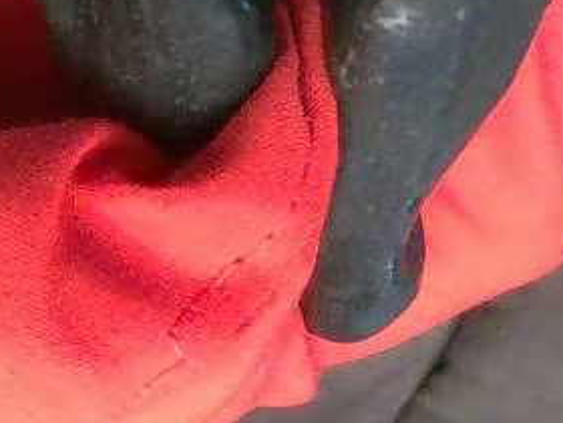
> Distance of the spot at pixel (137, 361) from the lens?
61mm.
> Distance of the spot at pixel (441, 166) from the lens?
66mm.
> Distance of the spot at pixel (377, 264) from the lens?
76mm.
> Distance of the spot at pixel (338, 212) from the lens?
67mm.
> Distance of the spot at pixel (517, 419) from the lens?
501mm.
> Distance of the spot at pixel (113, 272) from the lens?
59mm.
